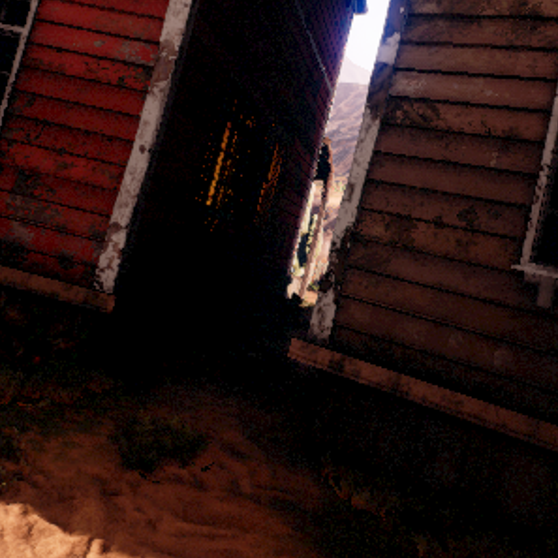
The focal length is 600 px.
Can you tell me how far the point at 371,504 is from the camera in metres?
3.77

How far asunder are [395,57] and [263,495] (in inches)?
120

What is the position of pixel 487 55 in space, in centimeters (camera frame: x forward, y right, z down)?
(390, 145, -155)

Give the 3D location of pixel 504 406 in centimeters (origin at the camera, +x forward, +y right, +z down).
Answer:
(371, 138, 75)

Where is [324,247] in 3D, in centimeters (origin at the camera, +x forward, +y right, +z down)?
(2327, 181, -135)

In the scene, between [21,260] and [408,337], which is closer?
[408,337]

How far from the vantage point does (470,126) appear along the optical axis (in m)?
3.93

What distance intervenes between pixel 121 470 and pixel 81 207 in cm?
233

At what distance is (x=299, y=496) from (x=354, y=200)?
1.98 metres

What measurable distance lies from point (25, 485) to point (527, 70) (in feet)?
12.3

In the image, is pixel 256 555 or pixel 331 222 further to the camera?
pixel 331 222

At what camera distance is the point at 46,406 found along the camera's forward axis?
14.1 ft

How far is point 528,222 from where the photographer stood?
368 cm

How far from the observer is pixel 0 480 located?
10.2 ft

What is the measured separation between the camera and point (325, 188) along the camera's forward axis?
14220mm

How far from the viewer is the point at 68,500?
3.15 m

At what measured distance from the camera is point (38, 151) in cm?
515

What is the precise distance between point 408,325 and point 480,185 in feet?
3.49

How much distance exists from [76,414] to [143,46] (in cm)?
293

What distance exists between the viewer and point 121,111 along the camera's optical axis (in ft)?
16.3

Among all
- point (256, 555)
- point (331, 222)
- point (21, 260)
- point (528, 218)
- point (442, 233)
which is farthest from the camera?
point (331, 222)

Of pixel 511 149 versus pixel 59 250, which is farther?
pixel 59 250

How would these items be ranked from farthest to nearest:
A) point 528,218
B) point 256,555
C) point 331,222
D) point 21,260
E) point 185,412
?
point 331,222 > point 21,260 > point 185,412 > point 528,218 > point 256,555
